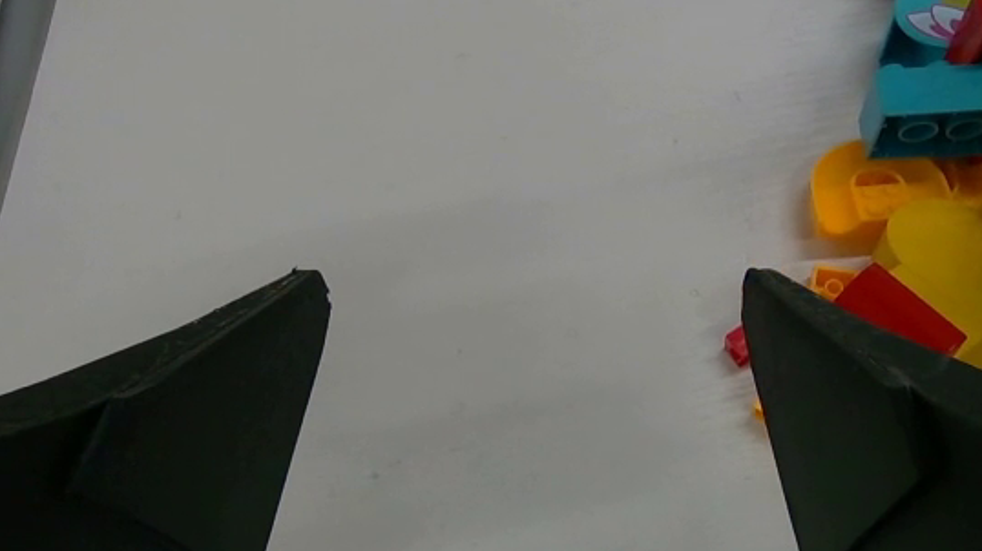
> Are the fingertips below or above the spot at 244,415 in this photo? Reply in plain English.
The fingertips appear above the spot at 244,415 in the photo.
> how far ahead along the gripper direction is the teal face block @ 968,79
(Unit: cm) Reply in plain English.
That'd be 10.4 centimetres.
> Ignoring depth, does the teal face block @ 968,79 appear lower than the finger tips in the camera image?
No.
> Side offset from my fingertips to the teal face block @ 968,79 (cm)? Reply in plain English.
Should be 14.7 centimetres to the right.
